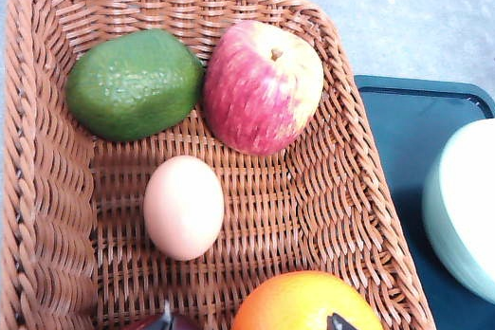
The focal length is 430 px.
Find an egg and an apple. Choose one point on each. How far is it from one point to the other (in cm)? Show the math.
Egg: at (183, 207), depth ≈ 22.1 cm
Apple: at (262, 87), depth ≈ 23.6 cm
Gap in the image plane ≈ 7.7 cm
Depth gap = 23.6 − 22.1 = 1.5 cm
Distance = √(gap in the image plane² + depth gap²) = √(7.7² + 1.5²) = 7.8 cm
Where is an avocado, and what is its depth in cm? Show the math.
Location: (134, 84)
Opposite edges: (69, 110), (200, 61)
Apparent size = √((200 − 69)² + (110 − 61)²) = 140 px
Physical size ≈ 8.1 cm
Distance = focal length × physical size / apparent size = 430 × 8.1 / 140 = 24.9 cm
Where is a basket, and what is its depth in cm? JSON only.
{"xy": [39, 235], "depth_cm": 18.6}
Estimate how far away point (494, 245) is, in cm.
33.9
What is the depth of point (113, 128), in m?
0.240
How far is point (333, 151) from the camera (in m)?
0.275
